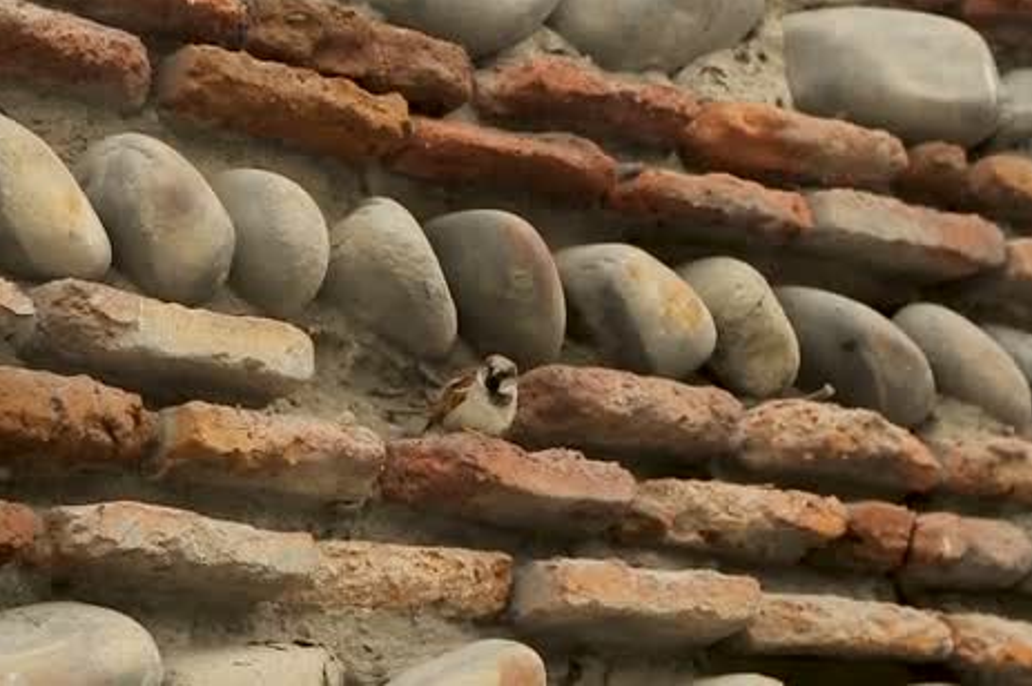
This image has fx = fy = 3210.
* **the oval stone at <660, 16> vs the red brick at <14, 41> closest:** red brick
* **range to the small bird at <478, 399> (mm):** 2557
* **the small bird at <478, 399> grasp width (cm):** 5.8
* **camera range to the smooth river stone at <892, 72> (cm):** 295.7
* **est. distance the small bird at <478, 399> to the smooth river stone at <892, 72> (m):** 0.620
